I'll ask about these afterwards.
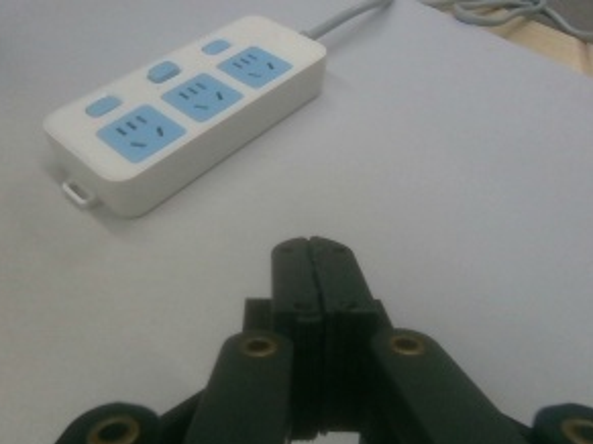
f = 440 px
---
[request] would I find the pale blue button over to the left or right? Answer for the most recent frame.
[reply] Left
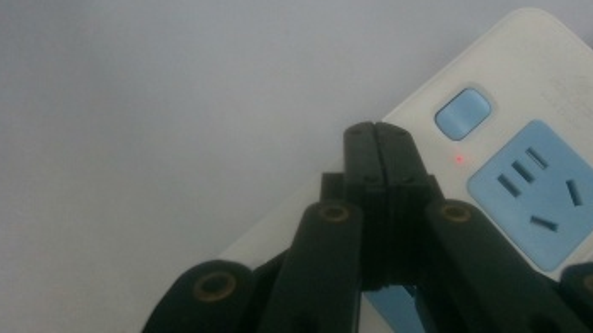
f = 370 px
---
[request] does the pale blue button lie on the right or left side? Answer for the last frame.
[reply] Right
